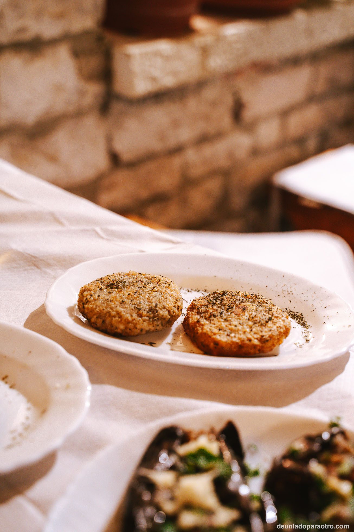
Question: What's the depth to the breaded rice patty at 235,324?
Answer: 0.542 metres

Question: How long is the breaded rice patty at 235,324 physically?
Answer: 0.083 metres

